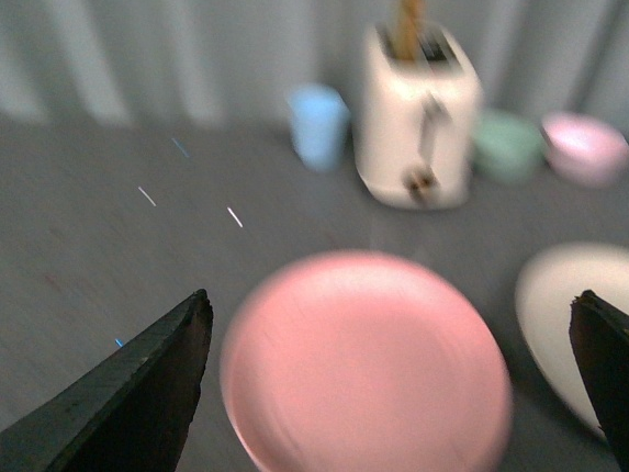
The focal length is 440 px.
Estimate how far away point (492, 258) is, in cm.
48.3
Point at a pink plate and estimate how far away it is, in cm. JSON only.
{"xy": [359, 367], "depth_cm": 37.1}
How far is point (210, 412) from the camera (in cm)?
33.6
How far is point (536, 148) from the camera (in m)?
0.661
